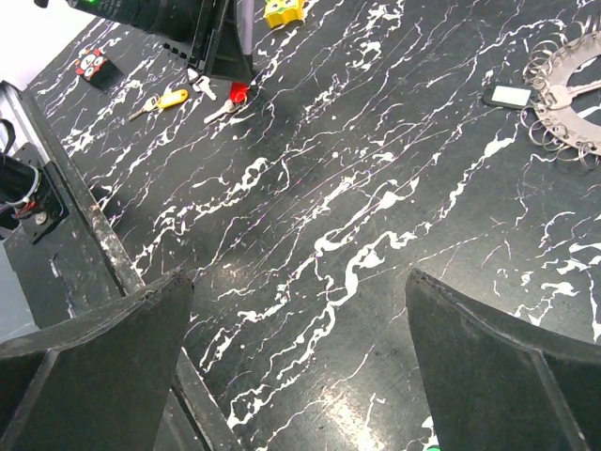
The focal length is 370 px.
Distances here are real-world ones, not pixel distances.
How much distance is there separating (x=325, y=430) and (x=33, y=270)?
1.475 ft

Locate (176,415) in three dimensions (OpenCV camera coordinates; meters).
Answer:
(-0.124, 0.184, 0.361)

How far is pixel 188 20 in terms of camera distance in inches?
14.81

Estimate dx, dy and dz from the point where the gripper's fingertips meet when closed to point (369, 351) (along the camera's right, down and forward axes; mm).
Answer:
(60, 86, 167)

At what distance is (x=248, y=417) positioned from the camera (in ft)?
1.091

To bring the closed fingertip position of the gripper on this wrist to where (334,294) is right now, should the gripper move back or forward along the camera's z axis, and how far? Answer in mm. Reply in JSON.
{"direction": "forward", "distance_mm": 195}

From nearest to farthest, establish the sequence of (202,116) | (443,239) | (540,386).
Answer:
(540,386) → (443,239) → (202,116)

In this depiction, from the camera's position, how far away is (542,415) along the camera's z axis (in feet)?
0.212

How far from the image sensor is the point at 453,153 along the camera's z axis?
0.352m

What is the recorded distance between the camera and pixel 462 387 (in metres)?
0.096

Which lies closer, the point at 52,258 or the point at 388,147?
the point at 388,147

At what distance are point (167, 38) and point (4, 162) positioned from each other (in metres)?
0.312

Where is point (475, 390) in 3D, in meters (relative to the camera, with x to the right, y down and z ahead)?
(0.043, 0.039, 0.089)

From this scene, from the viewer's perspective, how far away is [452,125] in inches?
14.27

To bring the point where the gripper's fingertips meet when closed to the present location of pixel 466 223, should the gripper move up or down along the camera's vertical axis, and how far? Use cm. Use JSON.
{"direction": "up", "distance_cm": 2.5}

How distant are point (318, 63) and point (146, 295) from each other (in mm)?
415

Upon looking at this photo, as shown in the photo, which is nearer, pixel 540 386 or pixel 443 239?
pixel 540 386

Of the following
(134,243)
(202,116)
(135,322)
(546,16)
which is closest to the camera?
(135,322)

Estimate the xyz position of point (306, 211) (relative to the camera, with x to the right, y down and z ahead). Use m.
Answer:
(0.006, -0.018, 0.385)

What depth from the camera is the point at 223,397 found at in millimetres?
347

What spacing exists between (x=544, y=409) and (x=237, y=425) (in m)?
0.324

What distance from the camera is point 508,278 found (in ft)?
0.980

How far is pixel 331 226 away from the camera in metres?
0.370

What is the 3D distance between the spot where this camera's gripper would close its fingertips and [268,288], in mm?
227

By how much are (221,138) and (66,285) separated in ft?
0.907

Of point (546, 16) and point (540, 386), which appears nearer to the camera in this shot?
point (540, 386)

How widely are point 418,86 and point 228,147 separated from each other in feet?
0.753
